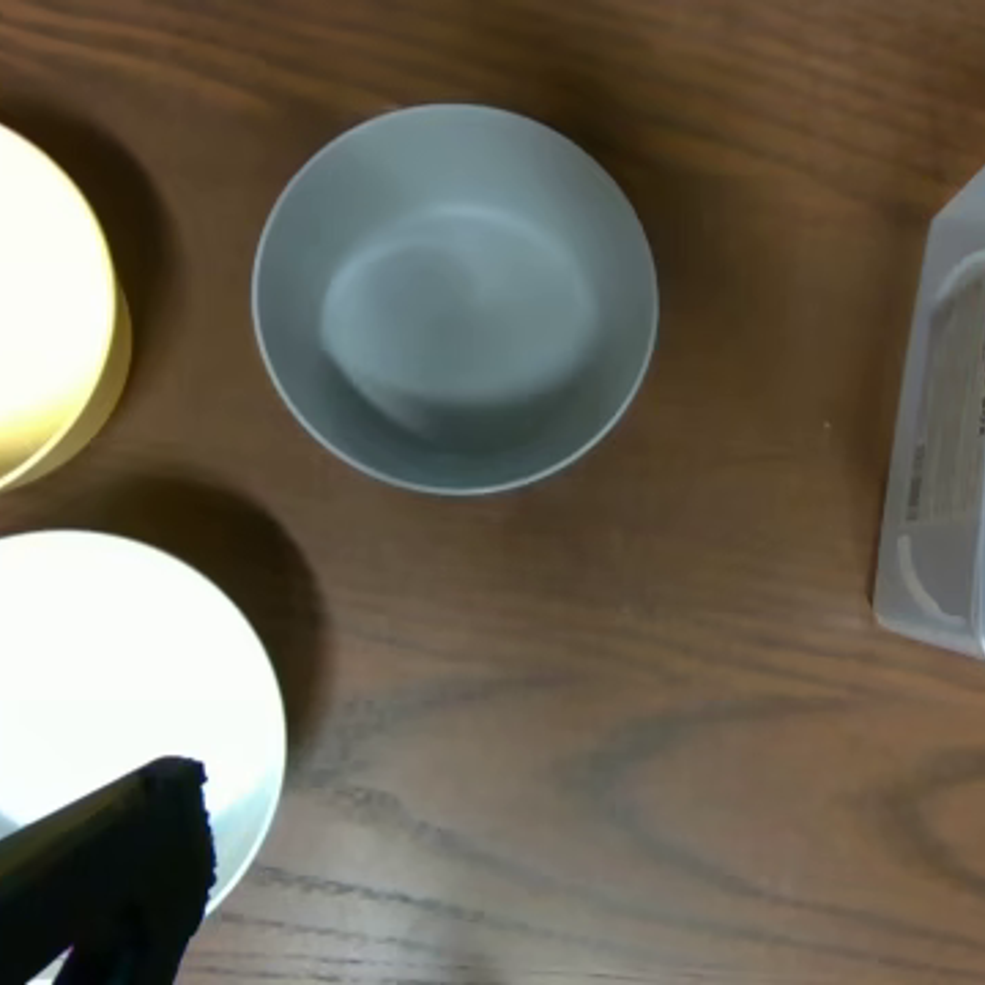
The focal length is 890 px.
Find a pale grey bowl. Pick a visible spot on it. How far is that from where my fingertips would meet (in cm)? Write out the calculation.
Where the fingertips would meet: pixel (612, 808), depth ~ 9.5 cm
Pale grey bowl: pixel (455, 277), depth ~ 31.1 cm
Ahead = object depth - fingertip depth = 31.1 - 9.5 = 21.6 cm
Right of the fingertips ~ -5.7 cm
Down from the fingertips ~ -10.9 cm
Straight-line distance = sqrt(ahead**2 + right**2 + down**2) = sqrt(21.6**2 + (-5.7)**2 + (-10.9)**2) = 24.9 cm
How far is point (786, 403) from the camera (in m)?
0.327
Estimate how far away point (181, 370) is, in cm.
29.6
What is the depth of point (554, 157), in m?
0.280
